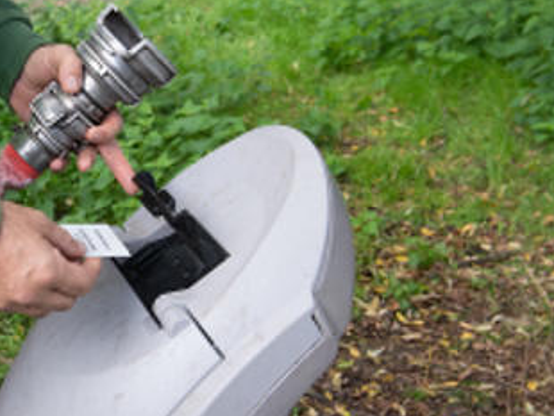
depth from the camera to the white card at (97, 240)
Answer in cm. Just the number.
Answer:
158
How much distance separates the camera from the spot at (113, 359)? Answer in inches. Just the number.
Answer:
61
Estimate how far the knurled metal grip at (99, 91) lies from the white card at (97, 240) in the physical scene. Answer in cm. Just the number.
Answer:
20
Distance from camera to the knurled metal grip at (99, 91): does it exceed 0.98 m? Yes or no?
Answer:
Yes
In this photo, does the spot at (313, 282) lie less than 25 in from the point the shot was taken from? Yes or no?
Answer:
No
